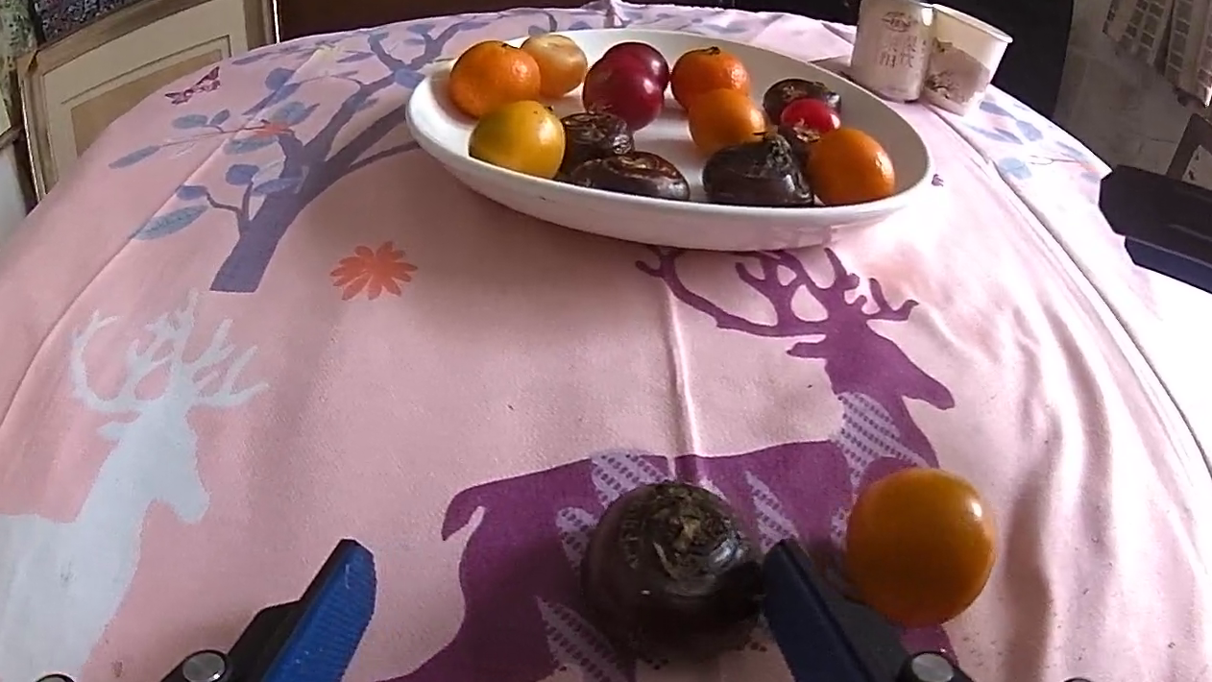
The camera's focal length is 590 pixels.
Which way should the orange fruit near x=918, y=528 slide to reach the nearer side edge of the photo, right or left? Right
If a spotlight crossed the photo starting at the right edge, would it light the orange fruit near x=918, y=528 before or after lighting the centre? Before
